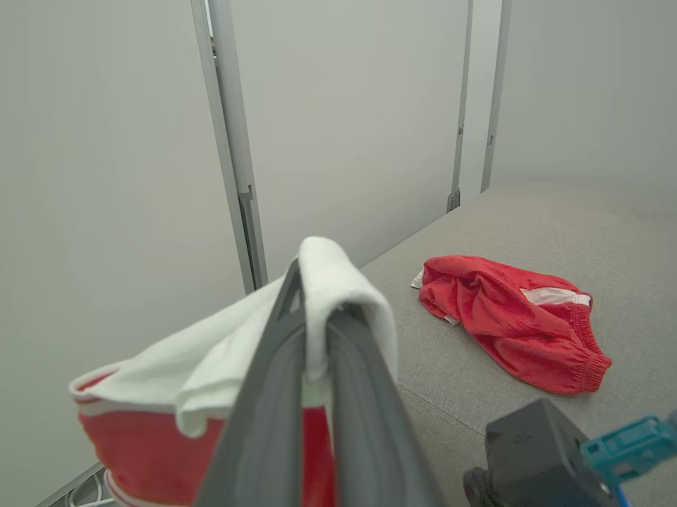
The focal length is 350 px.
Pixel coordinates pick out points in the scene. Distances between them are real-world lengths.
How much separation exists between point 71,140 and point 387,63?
0.830 m

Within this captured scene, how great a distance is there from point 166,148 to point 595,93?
4.446 feet

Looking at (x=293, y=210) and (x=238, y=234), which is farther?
(x=293, y=210)

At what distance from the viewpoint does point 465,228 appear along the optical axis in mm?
808

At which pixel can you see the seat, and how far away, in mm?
[579, 239], 723 mm

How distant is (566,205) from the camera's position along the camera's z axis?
0.903 metres

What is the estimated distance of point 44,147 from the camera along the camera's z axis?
45.8 cm

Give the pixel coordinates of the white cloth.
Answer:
(326, 281)

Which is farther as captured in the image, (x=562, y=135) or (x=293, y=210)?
(x=562, y=135)

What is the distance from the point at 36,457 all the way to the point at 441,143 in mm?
1476

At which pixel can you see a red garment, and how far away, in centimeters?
(508, 317), 42.1 centimeters

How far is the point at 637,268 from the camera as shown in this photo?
62.0cm

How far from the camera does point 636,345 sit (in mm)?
457

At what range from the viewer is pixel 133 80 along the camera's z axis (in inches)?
20.49

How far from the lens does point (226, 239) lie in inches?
29.18

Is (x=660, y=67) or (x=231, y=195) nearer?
(x=231, y=195)

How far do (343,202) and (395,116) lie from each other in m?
0.342

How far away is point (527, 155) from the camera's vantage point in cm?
138.8

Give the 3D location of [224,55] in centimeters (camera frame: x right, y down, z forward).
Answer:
(-21.4, -37.3, 62.3)

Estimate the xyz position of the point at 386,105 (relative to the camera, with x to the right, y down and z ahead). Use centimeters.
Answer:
(14.5, -45.0, 103.3)
